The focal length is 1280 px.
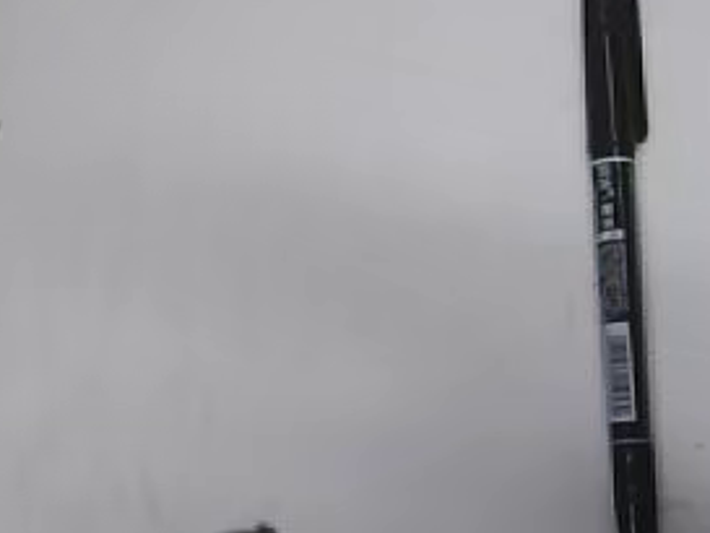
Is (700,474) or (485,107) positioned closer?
(700,474)

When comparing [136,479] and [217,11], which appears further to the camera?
[217,11]

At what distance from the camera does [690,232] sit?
0.917 ft

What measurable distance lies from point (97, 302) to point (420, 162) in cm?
7.9

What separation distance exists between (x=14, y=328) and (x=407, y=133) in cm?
9.8

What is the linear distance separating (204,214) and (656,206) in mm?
103

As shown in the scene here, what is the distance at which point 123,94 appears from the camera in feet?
1.006

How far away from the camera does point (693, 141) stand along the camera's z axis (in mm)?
285

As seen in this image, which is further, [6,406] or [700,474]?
[6,406]

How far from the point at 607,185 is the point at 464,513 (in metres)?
0.078

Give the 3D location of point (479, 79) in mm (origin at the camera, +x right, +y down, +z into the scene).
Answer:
(29, -43, 295)

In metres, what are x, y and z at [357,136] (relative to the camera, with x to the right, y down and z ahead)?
(0.001, -0.030, 0.296)

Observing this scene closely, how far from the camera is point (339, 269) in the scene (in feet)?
0.947

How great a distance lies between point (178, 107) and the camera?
0.998 feet

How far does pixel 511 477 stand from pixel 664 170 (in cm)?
7.7

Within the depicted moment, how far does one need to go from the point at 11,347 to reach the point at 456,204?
0.339 feet

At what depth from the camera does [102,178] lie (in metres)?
0.302

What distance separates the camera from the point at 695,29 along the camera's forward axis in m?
0.291

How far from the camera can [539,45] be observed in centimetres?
29.5

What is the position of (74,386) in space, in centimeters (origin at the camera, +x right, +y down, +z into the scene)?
(-6.1, 2.6, 29.1)

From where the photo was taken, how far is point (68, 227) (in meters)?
0.300
